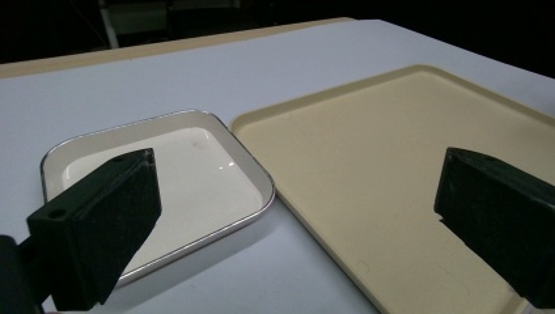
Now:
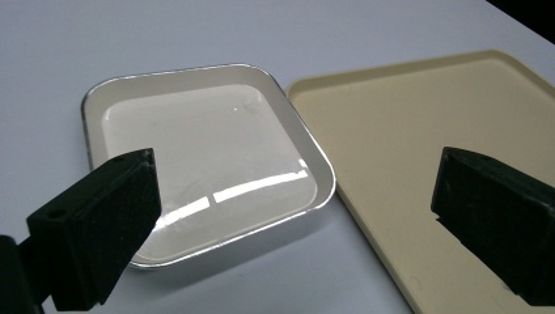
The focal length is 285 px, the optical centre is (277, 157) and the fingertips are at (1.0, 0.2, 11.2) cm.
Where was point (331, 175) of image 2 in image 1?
[271, 185]
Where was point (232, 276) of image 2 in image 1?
[184, 288]
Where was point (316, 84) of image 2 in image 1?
[257, 116]
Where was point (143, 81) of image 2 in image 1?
[99, 137]
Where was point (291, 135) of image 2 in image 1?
[236, 160]
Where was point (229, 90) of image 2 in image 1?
[179, 134]
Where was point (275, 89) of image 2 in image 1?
[218, 125]
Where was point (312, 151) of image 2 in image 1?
[253, 168]
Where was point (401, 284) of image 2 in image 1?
[348, 270]
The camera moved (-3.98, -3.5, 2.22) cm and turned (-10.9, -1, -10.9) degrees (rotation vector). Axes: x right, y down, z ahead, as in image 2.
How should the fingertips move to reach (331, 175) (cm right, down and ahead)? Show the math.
Match in image 1: (271, 185)
Lens distortion: small
With the camera's turn undone = (271, 185) rotated by (10.9, 1, 10.9) degrees = (276, 130)
Disparity in x = 276 - 331 = -55 px
Pixels from centre = 276 - 277 = -1 px
Depth = (focal length · move right - pixels from centre · move ahead) / disparity = (285 · (-3.98) - (-1) · 2.22) / (-55) = (-1134.3 - (-2.22)) / (-55) = -1132.08 / (-55) = 20.6 cm
Right of the camera = (x - centre x) · depth / focal length = (331 - 277) · 20.6 / 285 = 3.9 cm
Down from the camera = (y - centre y) · depth / focal length = (175 - 157) · 20.6 / 285 = 1.3 cm
From the fingertips = (right, down, depth) - fingertips = (3.9, 1.3, 20.6) - (1.0, 0.2, 11.2) = (2.9, 1.1, 9.4) cm
If I closed now, would that point be between the fingertips? no
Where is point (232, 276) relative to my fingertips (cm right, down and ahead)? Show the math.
Match in image 1: (184, 288)
Lens distortion: small
With the camera's turn undone = (184, 288) rotated by (10.9, 1, 10.9) degrees = (178, 209)
Disparity in y = 209 - 276 = -67 px
Pixels from centre = 209 - 157 = 52 px
Depth = (focal length · move down - pixels from centre · move ahead) / disparity = (285 · (-3.5) - 52 · 2.22) / (-67) = (-997.5 - 115.44) / (-67) = -1112.94 / (-67) = 16.6 cm
Right of the camera = (x - centre x) · depth / focal length = (232 - 277) · 16.6 / 285 = -2.6 cm
Down from the camera = (y - centre y) · depth / focal length = (276 - 157) · 16.6 / 285 = 6.9 cm
From the fingertips = (right, down, depth) - fingertips = (-2.6, 6.9, 16.6) - (1.0, 0.2, 11.2) = (-3.6, 6.7, 5.4) cm
If I closed now, would that point be between the fingertips? no
